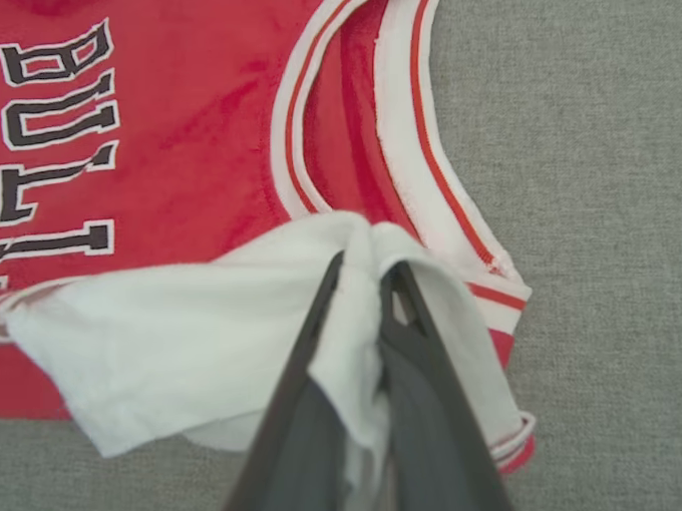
Camera-to-point (510, 120) range?
a) 7 inches
b) 4 inches
a
Camera-to-point (551, 300) range?
a) 3 inches
b) 6 inches
b
Camera-to-point (294, 108) range?
a) 3 inches
b) 5 inches
c) 2 inches
d) 7 inches
d
Camera-to-point (335, 67) range?
a) 4 inches
b) 7 inches
b
Camera-to-point (225, 52) range?
a) 8 inches
b) 2 inches
c) 1 inch
d) 4 inches
a
Camera-to-point (681, 354) range? In inches, please. Roughly is fine.
6 inches
